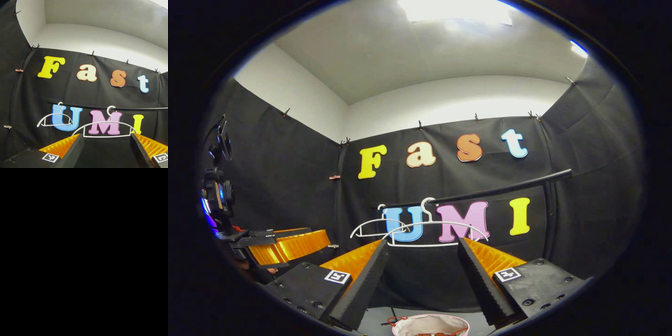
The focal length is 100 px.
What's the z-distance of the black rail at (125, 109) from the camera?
It's about 42.9 cm away.

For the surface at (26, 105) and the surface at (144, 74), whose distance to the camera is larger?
The surface at (144, 74) is more distant.

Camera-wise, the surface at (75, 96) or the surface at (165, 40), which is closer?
I'd say the surface at (75, 96).

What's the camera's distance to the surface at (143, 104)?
It's roughly 98.2 cm from the lens.

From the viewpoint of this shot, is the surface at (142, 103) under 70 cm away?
No

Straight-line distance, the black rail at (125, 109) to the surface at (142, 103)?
The distance is about 75.1 cm.

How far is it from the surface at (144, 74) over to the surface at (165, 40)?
Close to 186.9 cm.

